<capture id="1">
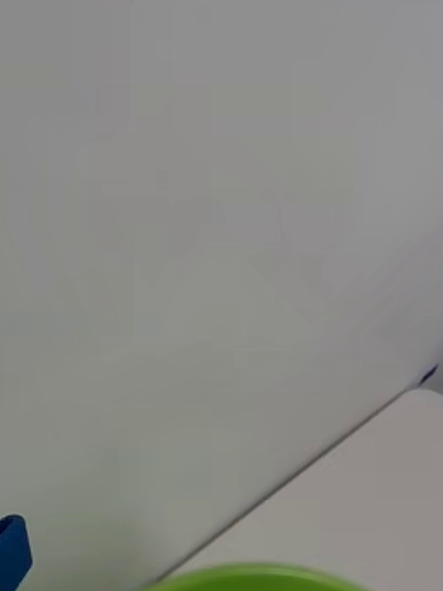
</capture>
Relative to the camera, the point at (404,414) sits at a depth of sixty-three centimetres.
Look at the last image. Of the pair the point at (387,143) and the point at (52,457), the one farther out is the point at (387,143).
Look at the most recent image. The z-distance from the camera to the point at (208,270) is twenty-seven centimetres.
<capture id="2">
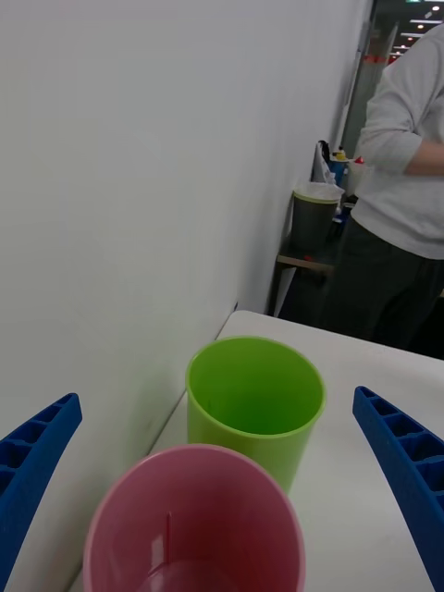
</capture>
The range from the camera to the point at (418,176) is ninety-nine centimetres.
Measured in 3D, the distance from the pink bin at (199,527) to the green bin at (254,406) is nineteen centimetres.
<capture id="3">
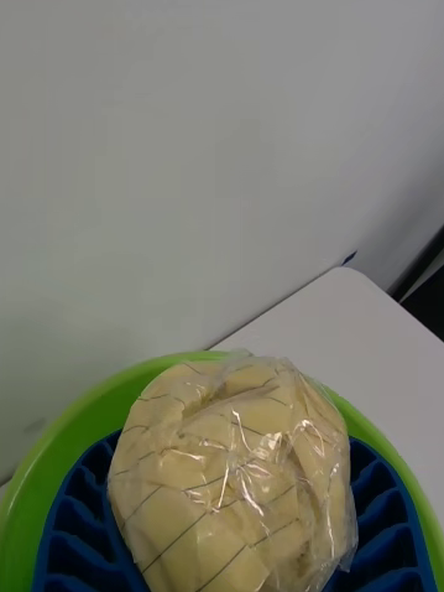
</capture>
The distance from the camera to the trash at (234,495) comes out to nine centimetres.
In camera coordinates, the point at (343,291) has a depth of sixty-two centimetres.
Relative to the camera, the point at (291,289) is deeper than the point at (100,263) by thirty centimetres.
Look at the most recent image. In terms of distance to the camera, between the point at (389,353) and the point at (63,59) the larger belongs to the point at (389,353).
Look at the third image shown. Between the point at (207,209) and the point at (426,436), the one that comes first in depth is the point at (207,209).
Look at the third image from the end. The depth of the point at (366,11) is twenty-four centimetres.
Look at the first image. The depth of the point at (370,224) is thirty-six centimetres.
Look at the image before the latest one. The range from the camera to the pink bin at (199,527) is forty centimetres.
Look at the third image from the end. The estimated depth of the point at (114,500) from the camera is thirty-four centimetres.
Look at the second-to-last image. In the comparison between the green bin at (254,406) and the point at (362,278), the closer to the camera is the green bin at (254,406).
